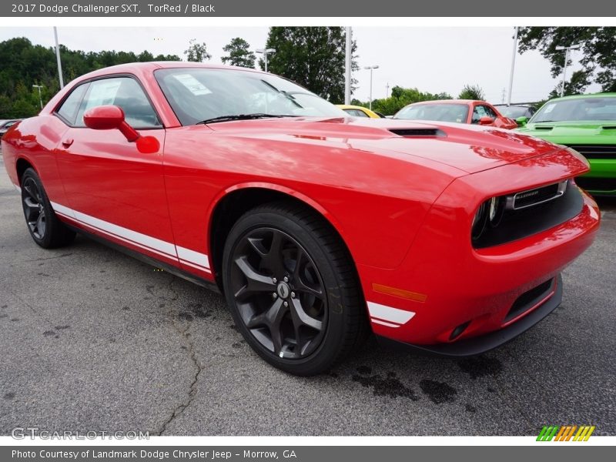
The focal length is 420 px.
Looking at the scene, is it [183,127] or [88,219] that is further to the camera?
[88,219]

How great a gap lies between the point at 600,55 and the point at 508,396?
3863cm

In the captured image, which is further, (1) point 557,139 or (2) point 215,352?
(1) point 557,139

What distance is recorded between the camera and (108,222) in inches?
105

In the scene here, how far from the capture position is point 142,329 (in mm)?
2277

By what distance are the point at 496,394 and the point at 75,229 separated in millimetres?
3050

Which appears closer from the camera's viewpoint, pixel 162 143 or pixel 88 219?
pixel 162 143

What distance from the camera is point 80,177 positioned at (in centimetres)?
279

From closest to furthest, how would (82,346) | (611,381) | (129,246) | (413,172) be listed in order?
(413,172) → (611,381) → (82,346) → (129,246)

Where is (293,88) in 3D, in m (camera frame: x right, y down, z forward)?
(-0.10, -1.02, 2.99)

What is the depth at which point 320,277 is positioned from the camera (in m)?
1.61

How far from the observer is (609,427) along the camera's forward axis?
4.98 feet

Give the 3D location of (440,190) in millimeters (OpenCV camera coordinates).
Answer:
(415, -126, 1303)

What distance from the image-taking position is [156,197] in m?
2.18

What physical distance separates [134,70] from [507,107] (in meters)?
13.3

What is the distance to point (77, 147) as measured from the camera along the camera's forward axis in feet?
9.10

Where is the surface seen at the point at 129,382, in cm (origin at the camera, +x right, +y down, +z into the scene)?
(-78, 66, 182)

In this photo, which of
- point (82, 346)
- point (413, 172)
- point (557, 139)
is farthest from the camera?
point (557, 139)

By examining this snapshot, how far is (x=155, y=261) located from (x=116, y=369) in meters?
0.71

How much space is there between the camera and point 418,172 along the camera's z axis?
137cm

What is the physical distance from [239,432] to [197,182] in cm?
108

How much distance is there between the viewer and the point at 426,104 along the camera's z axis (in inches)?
299

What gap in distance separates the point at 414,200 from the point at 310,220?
447mm
